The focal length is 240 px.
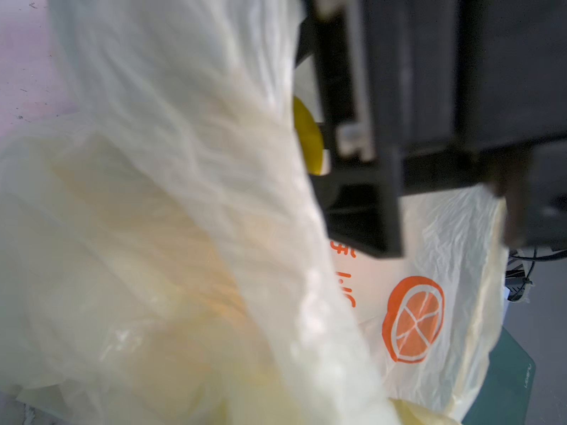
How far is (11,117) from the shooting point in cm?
18.4

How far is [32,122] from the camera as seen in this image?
18.9 centimetres

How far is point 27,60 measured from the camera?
0.204 meters

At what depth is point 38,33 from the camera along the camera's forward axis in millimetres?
216

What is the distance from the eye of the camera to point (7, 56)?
198 millimetres

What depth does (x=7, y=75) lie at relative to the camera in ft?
0.634

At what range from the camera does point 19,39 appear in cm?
20.7

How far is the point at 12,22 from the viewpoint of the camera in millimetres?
210
